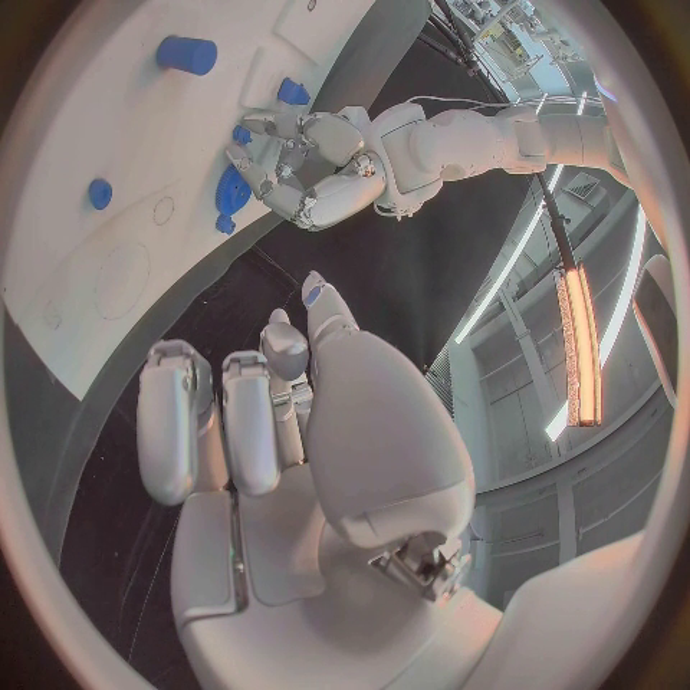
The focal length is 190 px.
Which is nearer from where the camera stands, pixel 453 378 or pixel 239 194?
pixel 239 194

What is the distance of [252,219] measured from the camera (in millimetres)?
307

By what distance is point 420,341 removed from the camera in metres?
1.095

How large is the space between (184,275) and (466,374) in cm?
257.9

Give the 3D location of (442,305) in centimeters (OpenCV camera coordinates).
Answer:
(56.5, -16.8, 96.0)

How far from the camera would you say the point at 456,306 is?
0.953 m

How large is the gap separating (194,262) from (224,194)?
87 mm

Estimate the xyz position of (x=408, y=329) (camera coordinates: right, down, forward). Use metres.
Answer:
(0.404, -0.065, 1.063)

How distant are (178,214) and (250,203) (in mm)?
150

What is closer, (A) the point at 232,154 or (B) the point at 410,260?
(A) the point at 232,154

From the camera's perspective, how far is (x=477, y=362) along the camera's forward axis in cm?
247.1

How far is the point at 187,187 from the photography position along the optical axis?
133mm

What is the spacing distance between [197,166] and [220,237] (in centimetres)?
12.2

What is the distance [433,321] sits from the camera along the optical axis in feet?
3.336

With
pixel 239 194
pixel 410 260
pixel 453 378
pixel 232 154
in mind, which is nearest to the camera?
pixel 232 154

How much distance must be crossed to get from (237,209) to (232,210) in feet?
0.035

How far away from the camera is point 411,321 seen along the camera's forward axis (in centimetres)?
103.2

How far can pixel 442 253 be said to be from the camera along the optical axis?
2.696ft

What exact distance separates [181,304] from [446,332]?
46.80 inches

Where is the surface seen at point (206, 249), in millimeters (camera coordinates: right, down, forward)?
(-183, -106, 223)

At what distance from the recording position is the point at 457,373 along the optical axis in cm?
192.0

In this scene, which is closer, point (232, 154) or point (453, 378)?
point (232, 154)

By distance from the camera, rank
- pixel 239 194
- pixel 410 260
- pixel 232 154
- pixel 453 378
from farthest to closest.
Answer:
pixel 453 378, pixel 410 260, pixel 239 194, pixel 232 154
